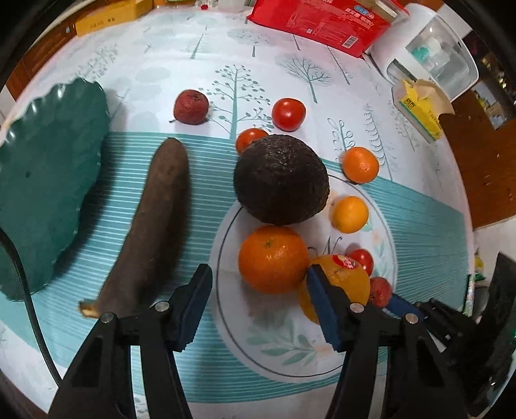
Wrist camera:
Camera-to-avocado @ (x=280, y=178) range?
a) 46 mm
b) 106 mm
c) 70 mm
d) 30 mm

b

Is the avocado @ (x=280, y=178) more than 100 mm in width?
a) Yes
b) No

b

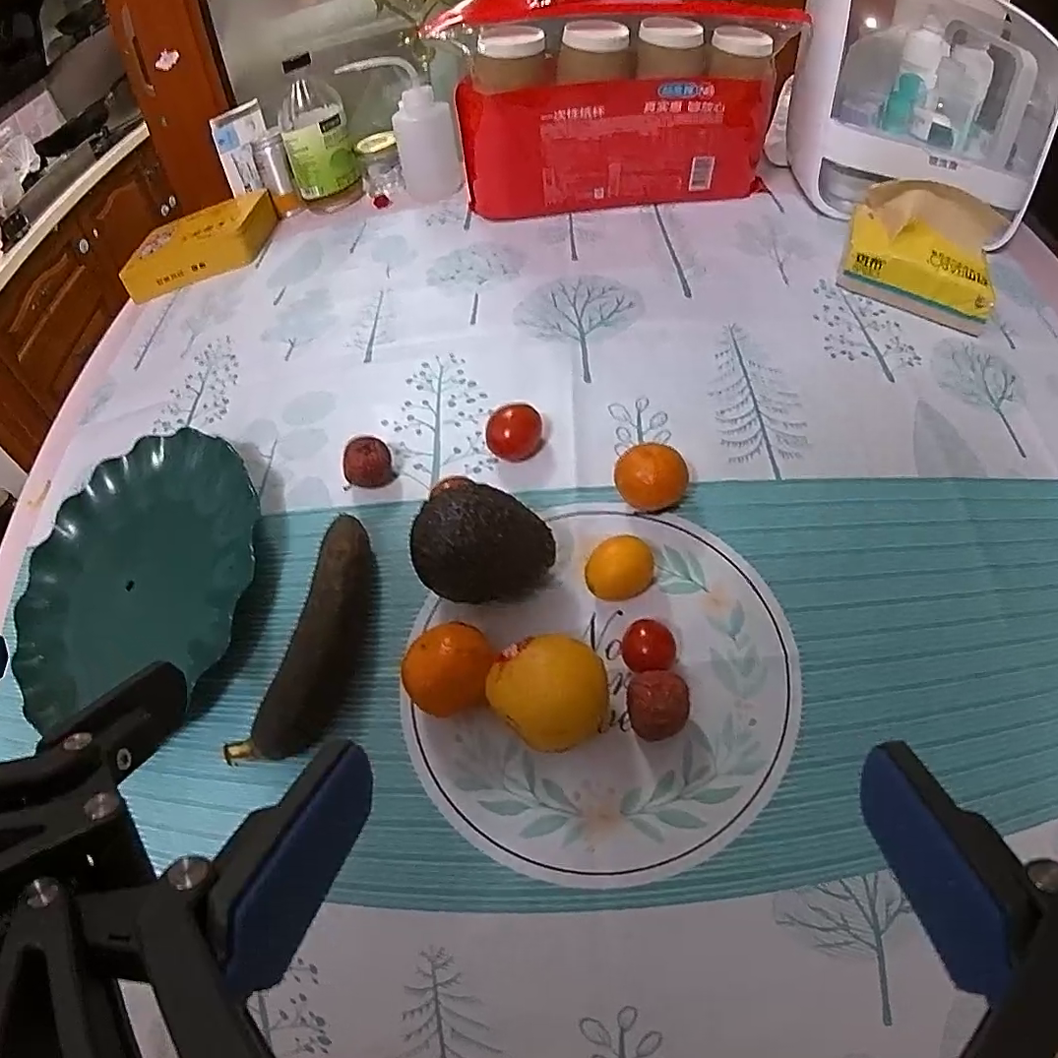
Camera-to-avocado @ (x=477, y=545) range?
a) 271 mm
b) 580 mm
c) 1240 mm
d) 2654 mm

a

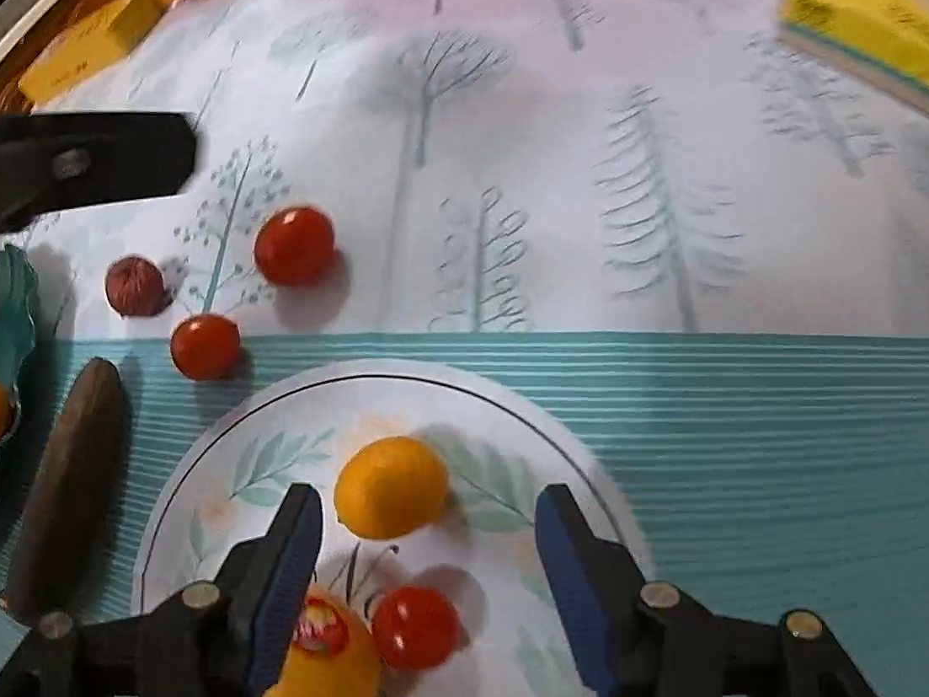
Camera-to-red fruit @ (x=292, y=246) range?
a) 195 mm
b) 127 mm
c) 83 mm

a

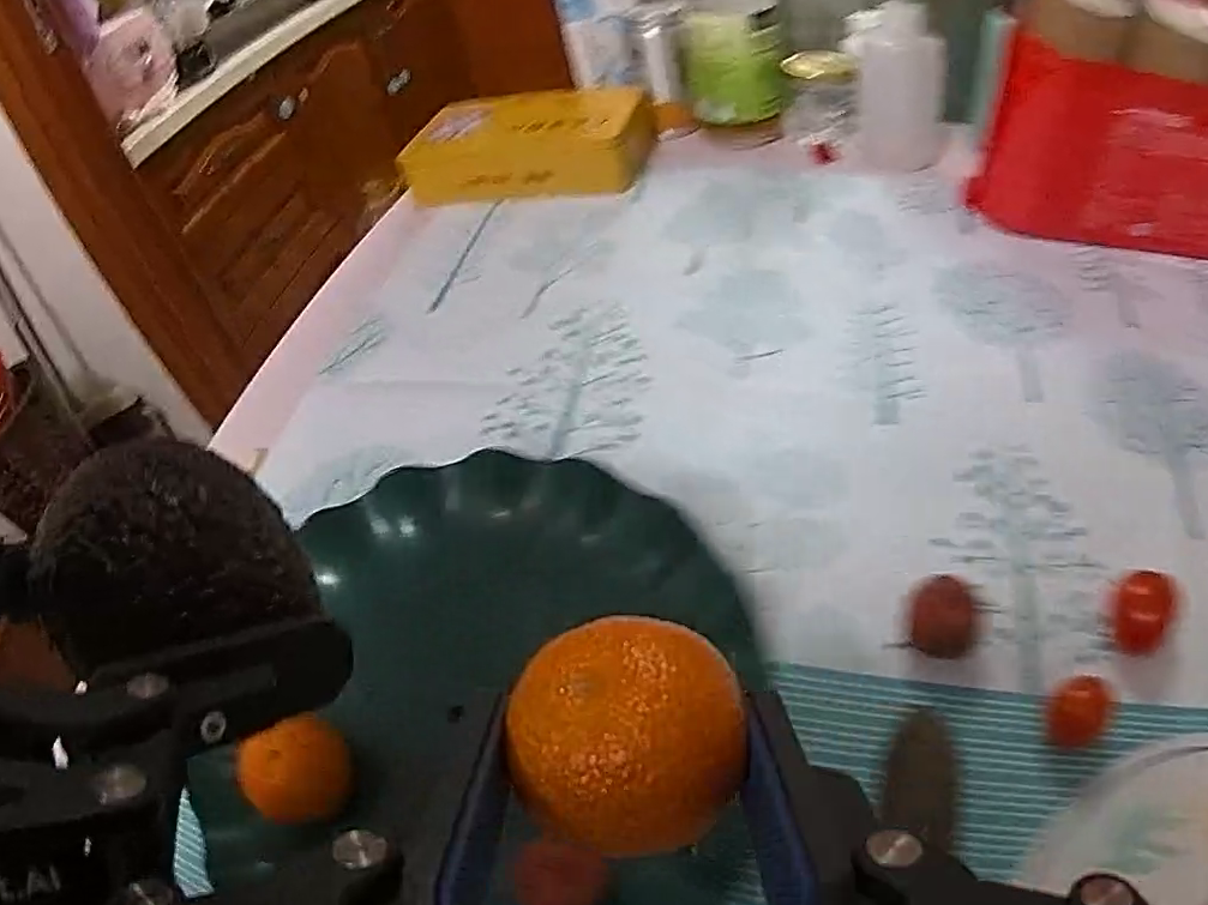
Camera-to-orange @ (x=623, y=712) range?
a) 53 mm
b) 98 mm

b

